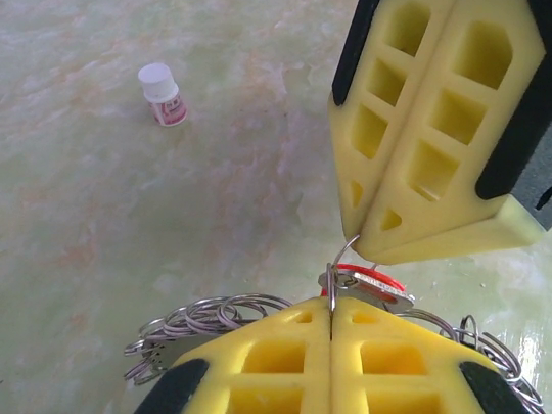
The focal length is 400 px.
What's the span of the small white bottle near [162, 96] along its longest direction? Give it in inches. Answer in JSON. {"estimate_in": 2.2}
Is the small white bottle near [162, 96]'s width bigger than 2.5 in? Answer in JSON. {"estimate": false}
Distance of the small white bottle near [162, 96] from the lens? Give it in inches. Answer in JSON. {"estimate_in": 13.2}
